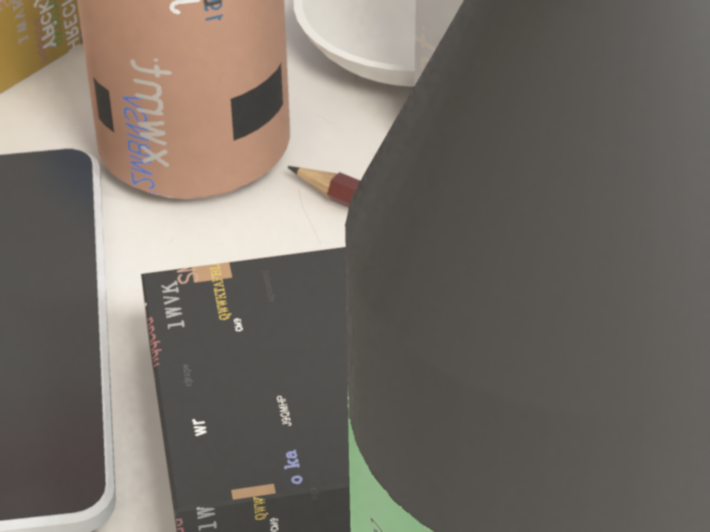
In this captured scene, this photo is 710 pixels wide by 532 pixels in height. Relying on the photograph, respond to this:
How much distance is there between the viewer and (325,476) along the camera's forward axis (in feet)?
1.48

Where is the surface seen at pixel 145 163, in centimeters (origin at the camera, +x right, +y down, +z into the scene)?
(-6.5, -3.2, 56.3)

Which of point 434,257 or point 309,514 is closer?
point 434,257

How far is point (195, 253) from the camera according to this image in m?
0.56

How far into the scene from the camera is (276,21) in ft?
1.80

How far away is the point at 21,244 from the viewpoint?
0.55 m

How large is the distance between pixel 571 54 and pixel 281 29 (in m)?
0.33

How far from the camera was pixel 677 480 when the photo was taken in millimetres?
262

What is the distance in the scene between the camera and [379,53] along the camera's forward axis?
62.8 centimetres

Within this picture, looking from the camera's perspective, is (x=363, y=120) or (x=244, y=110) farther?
(x=363, y=120)

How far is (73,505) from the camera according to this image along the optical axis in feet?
1.55

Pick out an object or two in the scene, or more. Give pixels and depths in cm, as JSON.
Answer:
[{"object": "box", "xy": [254, 391], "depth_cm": 47.4}]

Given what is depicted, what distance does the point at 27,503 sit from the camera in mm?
473

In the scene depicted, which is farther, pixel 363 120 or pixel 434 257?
pixel 363 120

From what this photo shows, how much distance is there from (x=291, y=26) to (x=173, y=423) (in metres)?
0.22

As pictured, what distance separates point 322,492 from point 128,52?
15.8 cm

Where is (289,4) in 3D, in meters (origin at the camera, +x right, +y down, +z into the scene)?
(-0.024, -0.094, 0.658)
